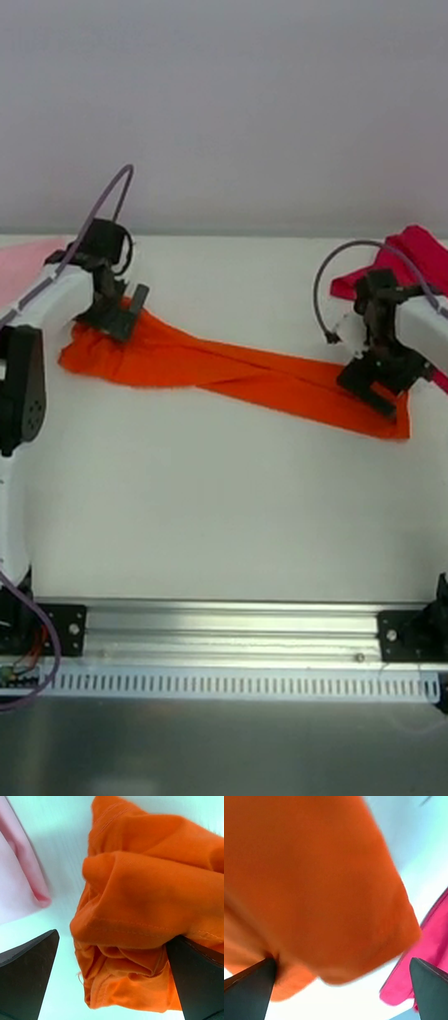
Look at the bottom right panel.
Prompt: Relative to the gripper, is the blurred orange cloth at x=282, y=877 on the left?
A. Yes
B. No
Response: A

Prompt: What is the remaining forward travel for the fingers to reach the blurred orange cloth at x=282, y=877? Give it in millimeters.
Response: 15 mm.

